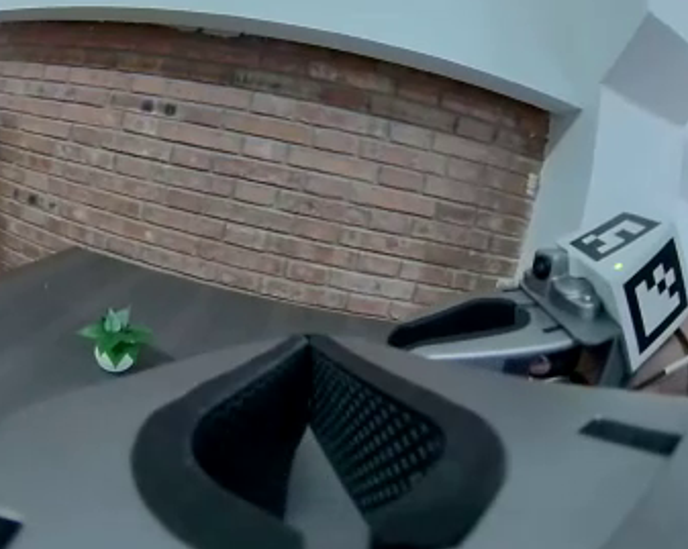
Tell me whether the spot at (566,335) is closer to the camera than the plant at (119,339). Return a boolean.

True

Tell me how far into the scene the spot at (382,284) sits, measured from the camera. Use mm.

Depth: 858 millimetres.

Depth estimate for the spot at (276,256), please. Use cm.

The depth is 80.2 centimetres.

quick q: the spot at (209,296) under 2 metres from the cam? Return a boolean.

True

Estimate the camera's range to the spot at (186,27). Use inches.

Roughly 21.8 inches.

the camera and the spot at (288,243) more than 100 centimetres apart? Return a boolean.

False

